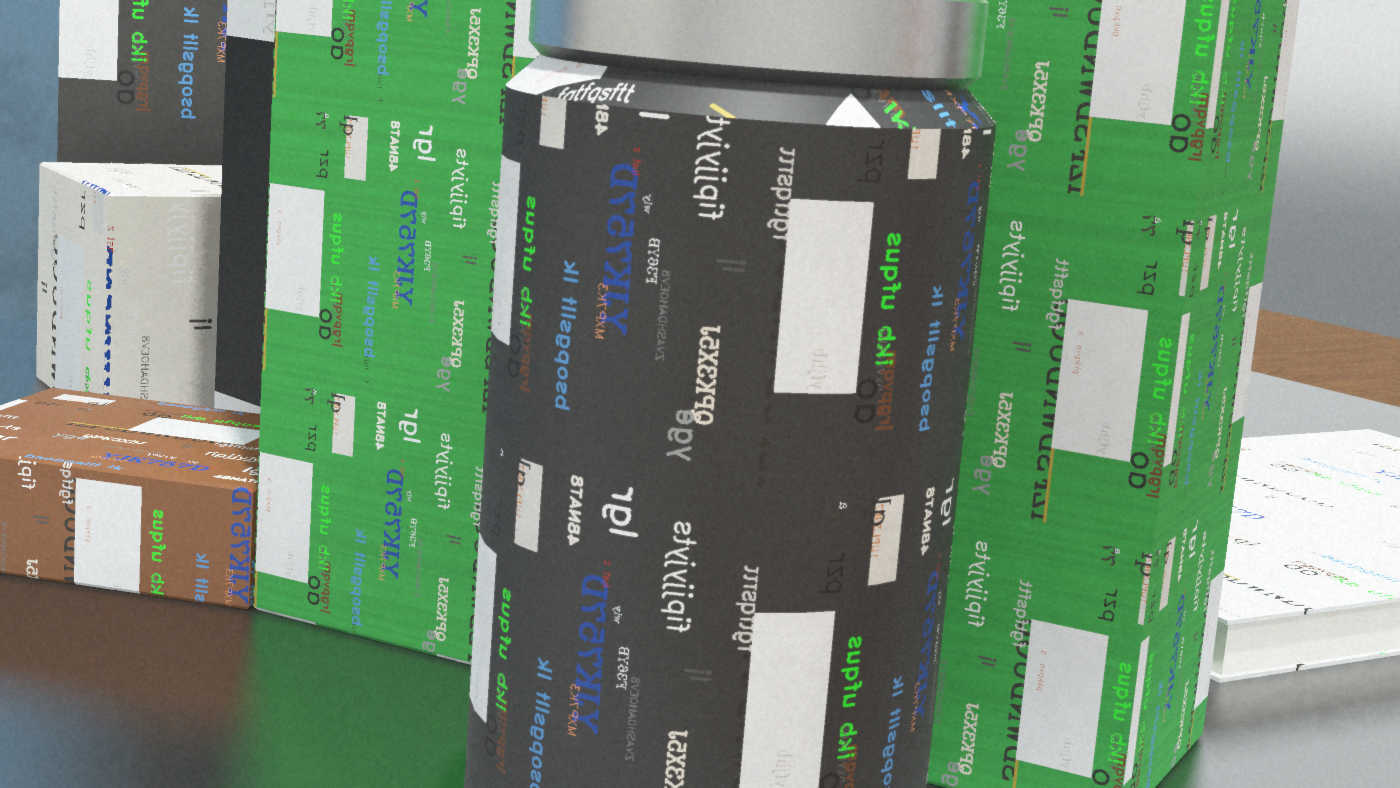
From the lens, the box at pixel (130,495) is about 46 cm away.
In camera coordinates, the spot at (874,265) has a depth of 30 cm.
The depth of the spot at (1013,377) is 37 cm.
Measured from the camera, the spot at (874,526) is 31 cm away.
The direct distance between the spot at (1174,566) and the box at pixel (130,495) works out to 23 cm.
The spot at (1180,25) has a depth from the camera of 35 cm.
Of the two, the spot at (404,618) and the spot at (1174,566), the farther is the spot at (404,618).
